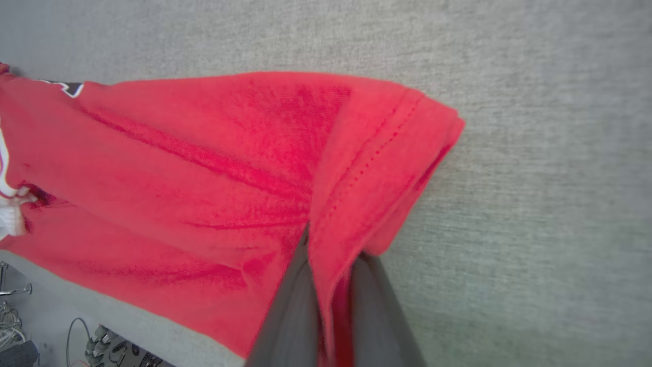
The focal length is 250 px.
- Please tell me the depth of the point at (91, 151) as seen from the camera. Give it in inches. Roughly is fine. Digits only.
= 6
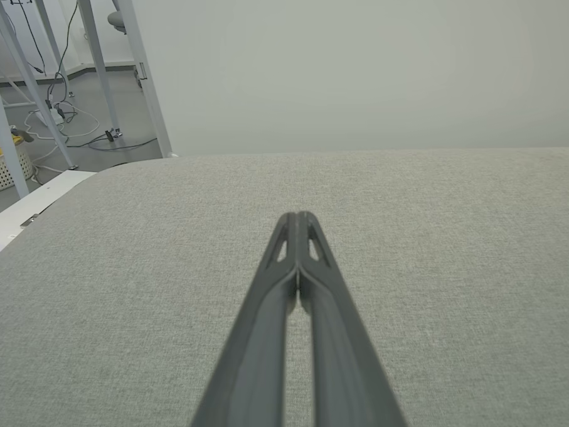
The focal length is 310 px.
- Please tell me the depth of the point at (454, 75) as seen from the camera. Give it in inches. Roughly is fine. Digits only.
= 23
